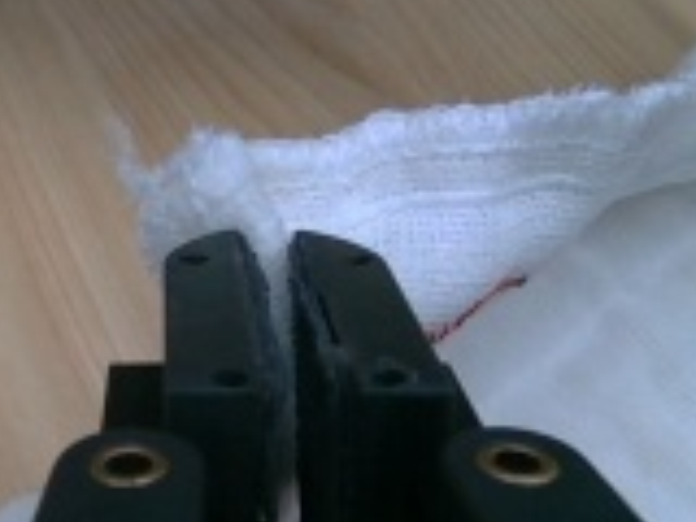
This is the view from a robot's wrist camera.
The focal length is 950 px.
What is the depth value of the spot at pixel (15, 406) in centimetres?
=> 18.1 centimeters.
What is the depth value of the spot at pixel (393, 106) in centimetres?
=> 26.3 centimeters.
What is the depth value of the spot at pixel (163, 80) in centimetres?
=> 24.2 centimeters.
What is the depth value of the spot at pixel (650, 32) in centimetres?
=> 31.9 centimeters.
What is the depth value of the spot at pixel (637, 297) in centimetres?
=> 24.5 centimeters.
What is the depth value of the spot at pixel (93, 189) in centimetres?
=> 21.7 centimeters.
